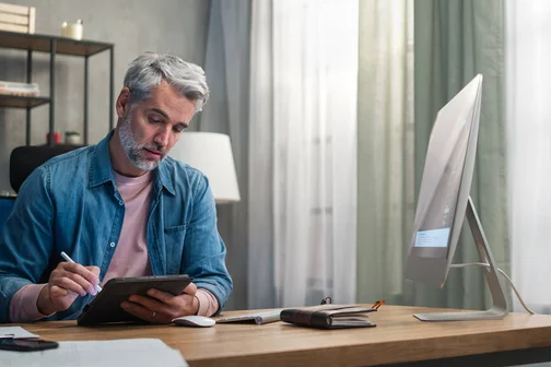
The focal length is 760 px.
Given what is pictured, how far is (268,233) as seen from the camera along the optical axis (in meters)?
3.87

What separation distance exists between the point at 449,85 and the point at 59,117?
212 cm

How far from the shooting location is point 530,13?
2.54 meters

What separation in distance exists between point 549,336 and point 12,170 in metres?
1.40

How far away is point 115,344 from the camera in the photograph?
973 millimetres

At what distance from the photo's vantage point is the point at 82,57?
4.05 meters

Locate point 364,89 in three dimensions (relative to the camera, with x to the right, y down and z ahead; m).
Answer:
(0.37, -0.39, 3.17)

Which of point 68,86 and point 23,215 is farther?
point 68,86

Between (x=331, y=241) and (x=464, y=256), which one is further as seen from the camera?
(x=331, y=241)

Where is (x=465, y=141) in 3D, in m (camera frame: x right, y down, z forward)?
(0.34, -0.07, 1.36)

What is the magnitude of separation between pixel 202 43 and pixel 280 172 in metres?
1.05

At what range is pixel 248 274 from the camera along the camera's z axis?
3.96 metres

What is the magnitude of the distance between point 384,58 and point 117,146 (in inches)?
62.9

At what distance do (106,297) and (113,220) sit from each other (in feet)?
1.46

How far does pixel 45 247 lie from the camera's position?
1644mm

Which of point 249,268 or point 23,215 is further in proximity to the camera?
point 249,268

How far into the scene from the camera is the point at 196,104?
5.95ft

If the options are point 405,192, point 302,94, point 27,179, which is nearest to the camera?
point 27,179

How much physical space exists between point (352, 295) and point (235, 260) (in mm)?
1018

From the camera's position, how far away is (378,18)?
3159mm

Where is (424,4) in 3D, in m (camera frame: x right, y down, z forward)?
(0.57, -0.68, 2.91)

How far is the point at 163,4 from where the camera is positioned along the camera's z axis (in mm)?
4301

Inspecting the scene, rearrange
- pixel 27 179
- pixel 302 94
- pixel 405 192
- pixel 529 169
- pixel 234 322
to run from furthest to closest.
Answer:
pixel 302 94 → pixel 405 192 → pixel 529 169 → pixel 27 179 → pixel 234 322
